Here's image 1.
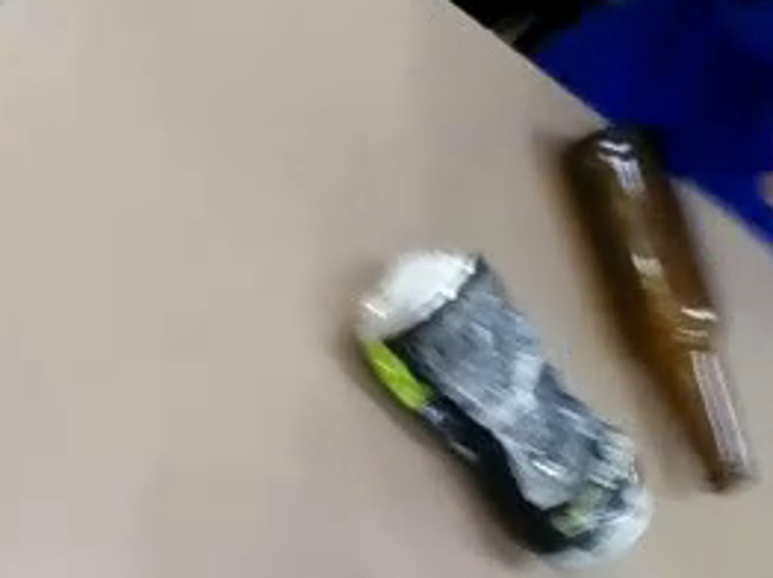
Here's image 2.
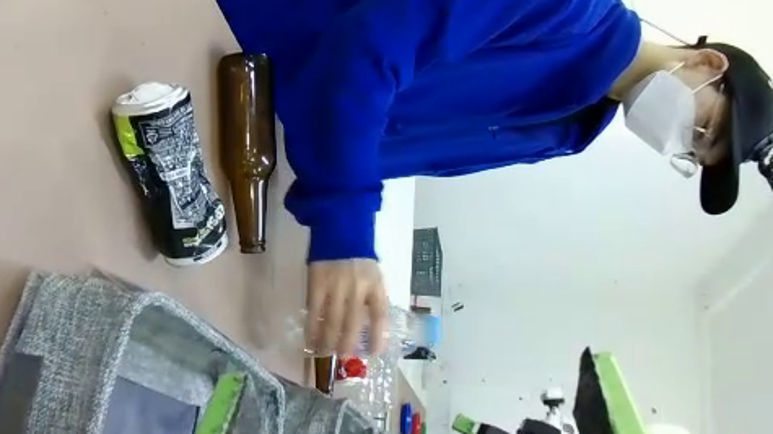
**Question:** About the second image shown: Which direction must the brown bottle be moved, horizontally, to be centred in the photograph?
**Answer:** right

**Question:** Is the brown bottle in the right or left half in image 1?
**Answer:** right

